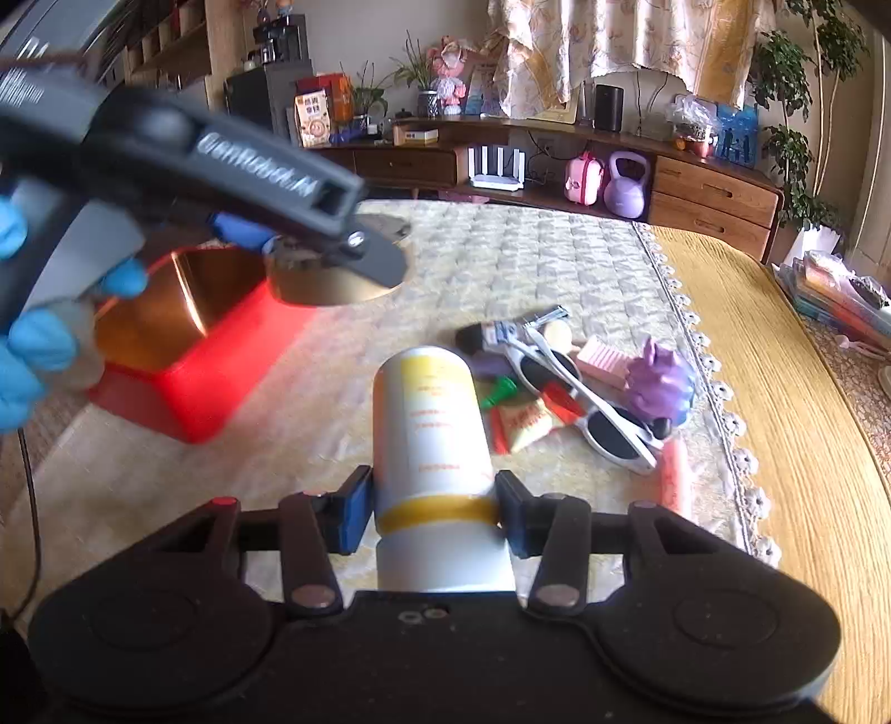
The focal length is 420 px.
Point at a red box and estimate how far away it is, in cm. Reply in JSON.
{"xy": [179, 340], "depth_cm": 37.0}
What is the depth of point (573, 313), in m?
0.352
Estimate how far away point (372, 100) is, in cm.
191.4
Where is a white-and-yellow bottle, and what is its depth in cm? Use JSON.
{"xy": [432, 439], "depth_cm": 12.4}
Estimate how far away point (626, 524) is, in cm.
8.2
